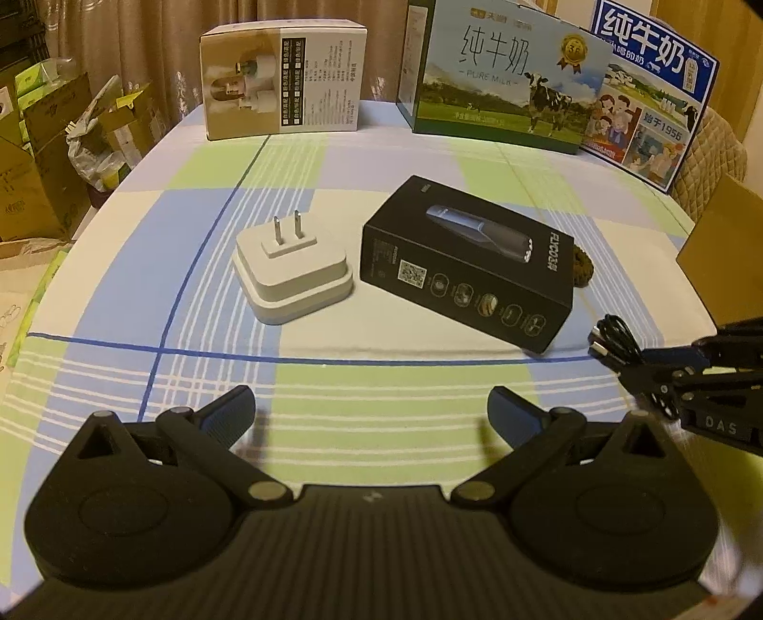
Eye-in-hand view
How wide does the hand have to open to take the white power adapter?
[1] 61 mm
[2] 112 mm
1
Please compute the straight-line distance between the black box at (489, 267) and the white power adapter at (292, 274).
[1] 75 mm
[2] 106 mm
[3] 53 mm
2
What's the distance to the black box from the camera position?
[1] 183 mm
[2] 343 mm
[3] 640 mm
1
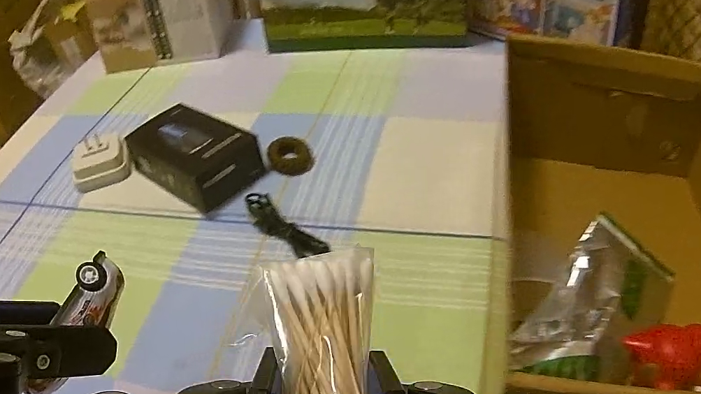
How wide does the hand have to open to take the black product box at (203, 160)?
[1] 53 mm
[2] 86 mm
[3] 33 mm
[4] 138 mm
2
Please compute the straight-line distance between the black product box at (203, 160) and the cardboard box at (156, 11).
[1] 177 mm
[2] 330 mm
2
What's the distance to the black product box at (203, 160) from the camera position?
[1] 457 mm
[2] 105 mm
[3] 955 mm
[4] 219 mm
1
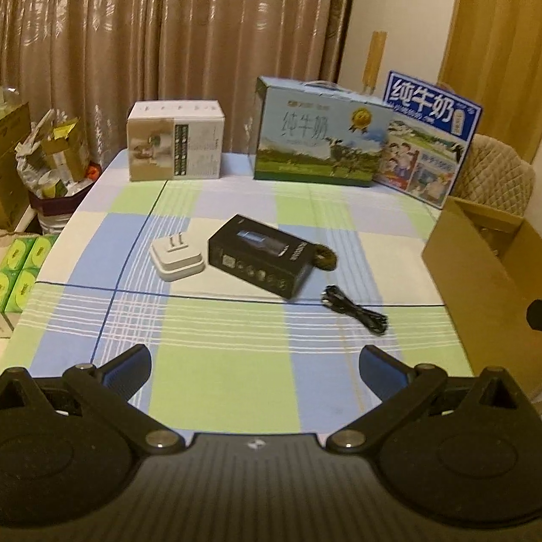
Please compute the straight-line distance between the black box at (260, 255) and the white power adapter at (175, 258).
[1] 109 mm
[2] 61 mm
1
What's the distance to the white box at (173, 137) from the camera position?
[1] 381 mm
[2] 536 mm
2
